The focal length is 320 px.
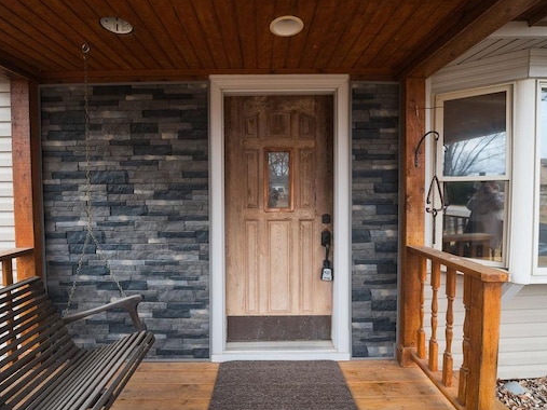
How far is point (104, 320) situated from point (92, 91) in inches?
66.4

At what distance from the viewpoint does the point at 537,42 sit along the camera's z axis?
2320 mm

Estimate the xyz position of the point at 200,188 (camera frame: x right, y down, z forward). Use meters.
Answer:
(-0.54, -0.12, 2.32)

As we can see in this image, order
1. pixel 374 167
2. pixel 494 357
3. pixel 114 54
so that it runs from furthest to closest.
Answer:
pixel 374 167 → pixel 114 54 → pixel 494 357

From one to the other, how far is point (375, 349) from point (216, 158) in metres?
1.81

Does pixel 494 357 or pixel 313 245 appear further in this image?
pixel 313 245

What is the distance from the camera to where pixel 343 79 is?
234 centimetres

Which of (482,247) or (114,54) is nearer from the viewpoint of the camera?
(114,54)

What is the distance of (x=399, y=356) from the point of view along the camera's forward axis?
234 centimetres

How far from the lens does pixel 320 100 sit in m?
2.54

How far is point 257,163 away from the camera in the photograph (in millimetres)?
2558

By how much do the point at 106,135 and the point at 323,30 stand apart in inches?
64.2

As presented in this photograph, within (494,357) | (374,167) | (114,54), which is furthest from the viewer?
(374,167)

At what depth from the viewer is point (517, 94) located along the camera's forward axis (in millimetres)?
2419

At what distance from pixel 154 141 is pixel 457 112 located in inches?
91.6

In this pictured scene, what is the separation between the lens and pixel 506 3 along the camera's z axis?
4.72 ft

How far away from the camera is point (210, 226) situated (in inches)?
91.4

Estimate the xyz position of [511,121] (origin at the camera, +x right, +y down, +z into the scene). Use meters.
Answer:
(1.75, -0.62, 2.47)

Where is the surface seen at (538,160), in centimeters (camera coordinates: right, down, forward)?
(192, -33, 245)

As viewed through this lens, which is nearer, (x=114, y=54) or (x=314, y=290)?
(x=114, y=54)

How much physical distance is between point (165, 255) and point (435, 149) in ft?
7.24

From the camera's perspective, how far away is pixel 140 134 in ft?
7.53

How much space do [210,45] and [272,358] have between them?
2.16 metres
